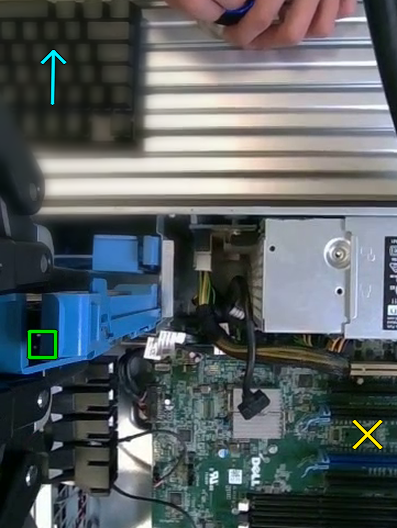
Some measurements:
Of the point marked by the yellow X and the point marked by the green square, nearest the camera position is the point marked by the green square.
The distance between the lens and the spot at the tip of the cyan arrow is 15.4 in.
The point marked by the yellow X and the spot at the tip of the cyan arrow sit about 17.4 in from each other.
